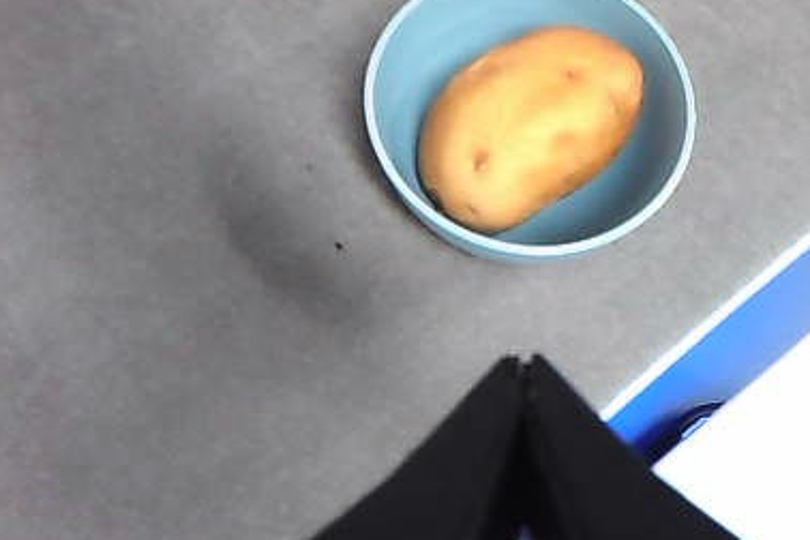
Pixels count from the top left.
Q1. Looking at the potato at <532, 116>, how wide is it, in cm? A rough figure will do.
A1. 6

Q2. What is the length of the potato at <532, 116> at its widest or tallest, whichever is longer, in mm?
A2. 94

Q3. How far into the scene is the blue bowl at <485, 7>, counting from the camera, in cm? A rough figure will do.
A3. 39

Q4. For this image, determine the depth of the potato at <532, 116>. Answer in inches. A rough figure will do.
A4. 14

